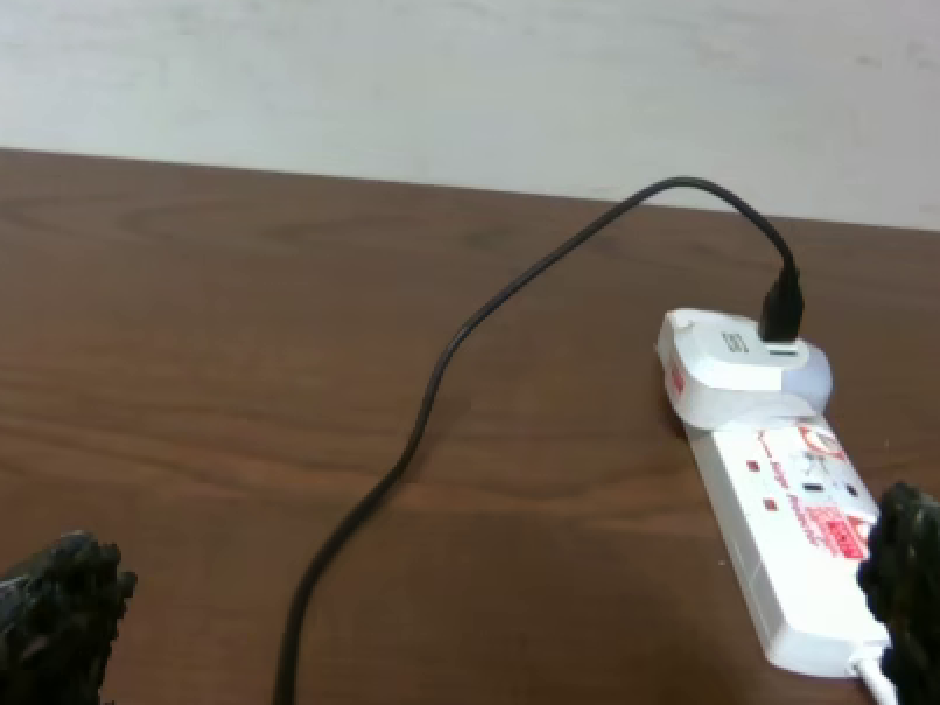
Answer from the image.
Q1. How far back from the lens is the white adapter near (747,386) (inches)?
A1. 13.1

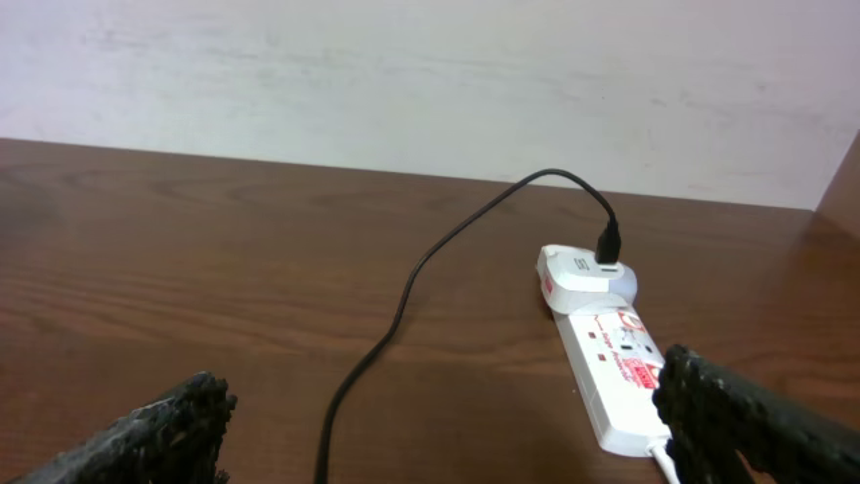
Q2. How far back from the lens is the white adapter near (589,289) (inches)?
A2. 13.1

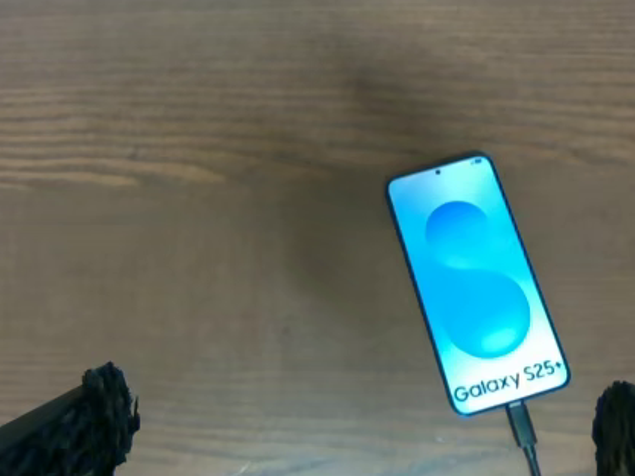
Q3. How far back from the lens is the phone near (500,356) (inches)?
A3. 11.9

